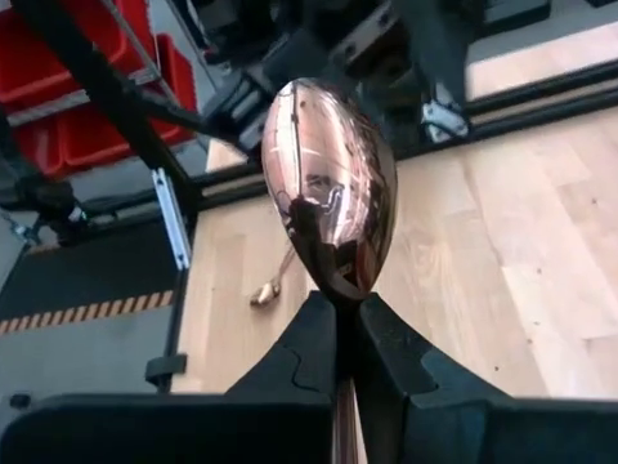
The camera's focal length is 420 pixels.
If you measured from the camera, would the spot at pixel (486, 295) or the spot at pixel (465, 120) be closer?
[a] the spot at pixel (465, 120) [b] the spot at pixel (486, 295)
[b] the spot at pixel (486, 295)
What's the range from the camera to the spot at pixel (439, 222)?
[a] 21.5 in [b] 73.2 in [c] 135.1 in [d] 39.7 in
[a] 21.5 in
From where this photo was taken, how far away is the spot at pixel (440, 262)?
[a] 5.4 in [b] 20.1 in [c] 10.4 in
[b] 20.1 in
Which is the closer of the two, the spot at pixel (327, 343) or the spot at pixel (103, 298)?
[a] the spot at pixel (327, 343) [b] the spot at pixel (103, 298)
[a] the spot at pixel (327, 343)
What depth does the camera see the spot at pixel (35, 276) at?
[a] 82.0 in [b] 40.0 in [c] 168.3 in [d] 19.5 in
[a] 82.0 in
